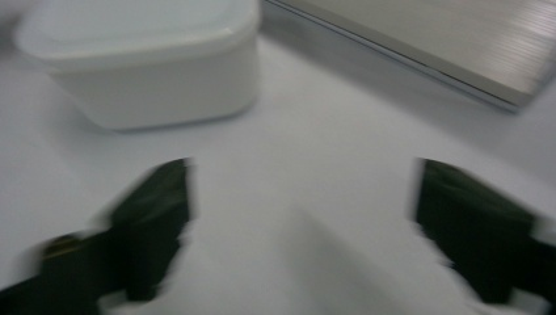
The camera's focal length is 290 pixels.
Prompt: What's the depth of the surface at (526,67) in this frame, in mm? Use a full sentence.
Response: The surface at (526,67) lies at roughly 185 mm from the camera.

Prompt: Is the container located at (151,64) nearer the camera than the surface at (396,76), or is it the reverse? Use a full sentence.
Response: Between the surface at (396,76) and the container located at (151,64), the nearer to the camera turns out to be the container located at (151,64).

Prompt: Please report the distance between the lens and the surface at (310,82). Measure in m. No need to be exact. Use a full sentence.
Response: The surface at (310,82) appears at a camera distance of 0.21 m.

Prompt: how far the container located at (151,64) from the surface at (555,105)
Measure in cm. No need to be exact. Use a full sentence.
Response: The distance separating the container located at (151,64) and the surface at (555,105) is roughly 25 cm.

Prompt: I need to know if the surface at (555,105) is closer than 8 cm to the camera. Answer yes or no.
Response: No.

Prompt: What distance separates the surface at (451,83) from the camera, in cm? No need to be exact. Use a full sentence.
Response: The distance between the lens and the surface at (451,83) is 20 cm.

